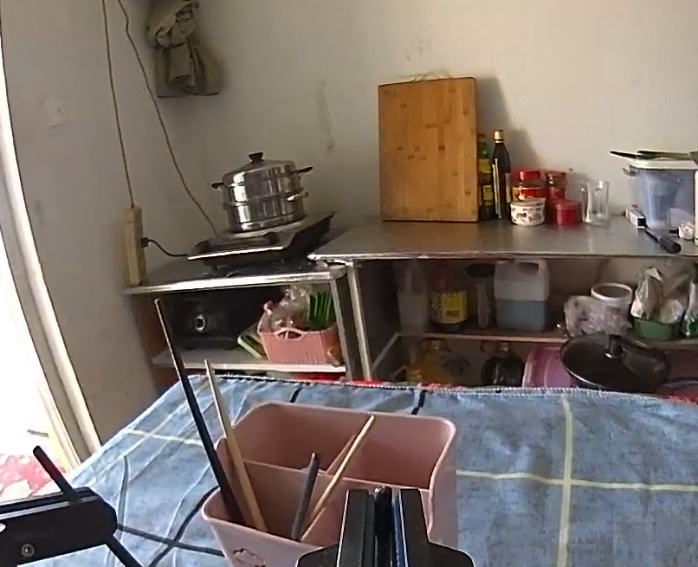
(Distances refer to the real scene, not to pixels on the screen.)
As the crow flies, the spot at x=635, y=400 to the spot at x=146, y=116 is 1.6m.
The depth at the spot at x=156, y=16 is 1.6m.
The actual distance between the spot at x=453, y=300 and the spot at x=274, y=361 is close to 0.6m.
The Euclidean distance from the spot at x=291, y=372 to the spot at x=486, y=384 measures 0.6m.
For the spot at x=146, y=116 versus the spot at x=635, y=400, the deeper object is the spot at x=146, y=116.
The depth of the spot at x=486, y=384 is 1.7m.
